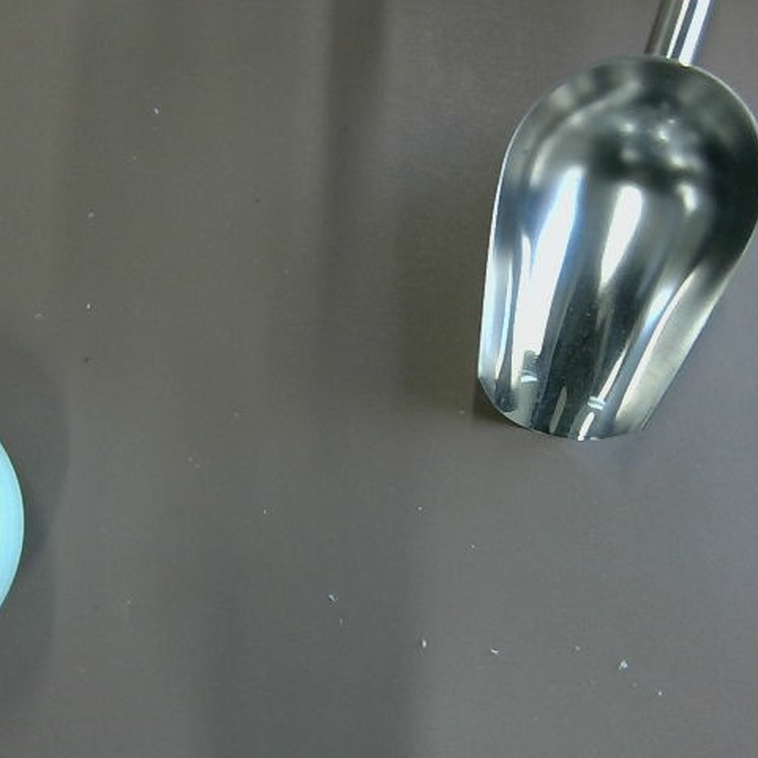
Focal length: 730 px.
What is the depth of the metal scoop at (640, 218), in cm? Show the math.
Real size: about 9.6 cm
Edges: (497, 190), (747, 240)
Size in the image = sqrt((747 - 497)^2 + (240 - 190)^2) = 255 px
Depth = focal length * real size / size in the image = 730 * 9.6 / 255 = 27.5 cm
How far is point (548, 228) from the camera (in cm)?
29.5
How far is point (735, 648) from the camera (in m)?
0.29
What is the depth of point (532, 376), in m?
0.30
